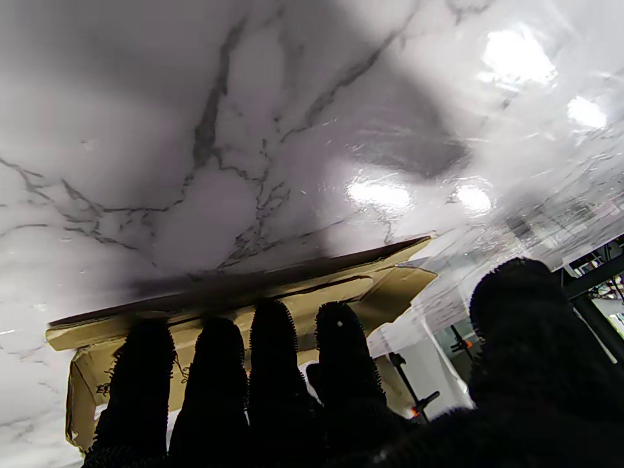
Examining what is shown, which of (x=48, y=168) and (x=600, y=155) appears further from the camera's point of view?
(x=600, y=155)

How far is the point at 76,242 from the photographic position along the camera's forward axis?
0.084 meters

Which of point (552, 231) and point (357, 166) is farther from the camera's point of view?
point (552, 231)

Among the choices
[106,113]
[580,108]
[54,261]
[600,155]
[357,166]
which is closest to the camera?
[106,113]

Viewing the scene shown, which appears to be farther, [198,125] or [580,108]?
[580,108]

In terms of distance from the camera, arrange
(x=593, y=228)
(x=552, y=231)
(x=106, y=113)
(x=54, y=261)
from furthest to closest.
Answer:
1. (x=593, y=228)
2. (x=552, y=231)
3. (x=54, y=261)
4. (x=106, y=113)

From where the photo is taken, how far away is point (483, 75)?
0.335 ft

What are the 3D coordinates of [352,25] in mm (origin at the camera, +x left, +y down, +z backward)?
(-8, -40, -70)

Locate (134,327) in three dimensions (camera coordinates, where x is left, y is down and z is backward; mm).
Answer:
(61, 32, -117)

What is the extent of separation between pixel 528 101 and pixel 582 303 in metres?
0.854

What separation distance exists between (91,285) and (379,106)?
0.098 m

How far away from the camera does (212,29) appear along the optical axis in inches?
2.29

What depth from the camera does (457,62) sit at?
3.65 inches

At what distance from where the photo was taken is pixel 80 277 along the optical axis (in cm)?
9.7

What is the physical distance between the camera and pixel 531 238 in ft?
1.126

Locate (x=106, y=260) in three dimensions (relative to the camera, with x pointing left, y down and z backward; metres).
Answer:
(0.058, 0.008, -0.096)

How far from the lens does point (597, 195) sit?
304 millimetres

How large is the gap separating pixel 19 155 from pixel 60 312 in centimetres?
6.8

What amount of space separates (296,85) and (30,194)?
0.059 m

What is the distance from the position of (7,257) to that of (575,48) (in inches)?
6.50

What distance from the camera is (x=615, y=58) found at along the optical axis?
12.7 cm

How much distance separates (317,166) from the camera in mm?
103
